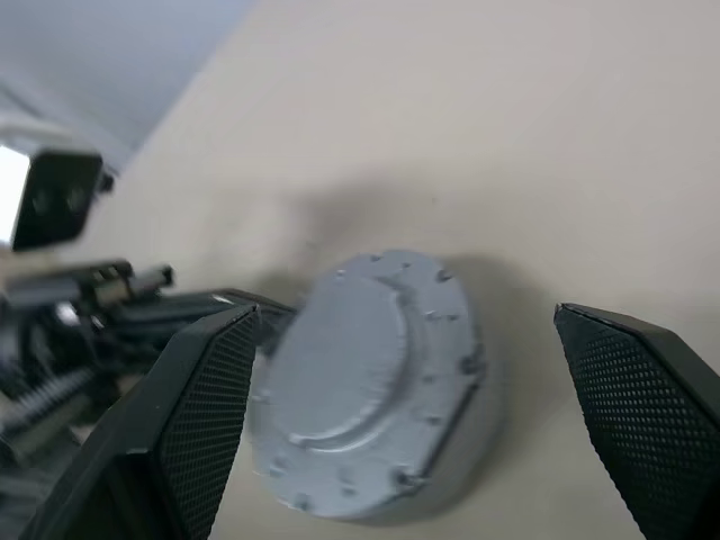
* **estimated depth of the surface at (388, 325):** 129 mm
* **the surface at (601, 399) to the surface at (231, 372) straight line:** 69 mm
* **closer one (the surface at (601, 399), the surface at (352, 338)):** the surface at (601, 399)
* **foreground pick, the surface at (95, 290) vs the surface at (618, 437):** the surface at (618, 437)
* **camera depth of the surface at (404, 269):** 145 mm
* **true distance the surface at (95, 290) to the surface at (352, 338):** 110 mm
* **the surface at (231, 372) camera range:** 80 mm
